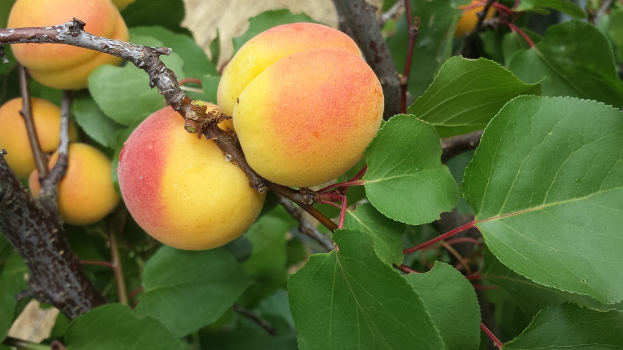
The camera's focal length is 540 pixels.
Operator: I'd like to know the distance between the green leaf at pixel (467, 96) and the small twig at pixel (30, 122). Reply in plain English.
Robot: Taking depth into account, the green leaf at pixel (467, 96) and the small twig at pixel (30, 122) are 19.7 cm apart.
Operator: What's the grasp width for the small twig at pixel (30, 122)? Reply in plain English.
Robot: A gripper closing on the small twig at pixel (30, 122) needs an opening of about 0.4 cm.
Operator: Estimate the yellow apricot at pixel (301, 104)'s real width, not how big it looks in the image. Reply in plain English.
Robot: The yellow apricot at pixel (301, 104) is approximately 4.7 cm in width.
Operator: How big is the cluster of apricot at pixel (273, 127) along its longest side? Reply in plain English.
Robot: The true length of the cluster of apricot at pixel (273, 127), not its pixel size, is 8.5 cm.
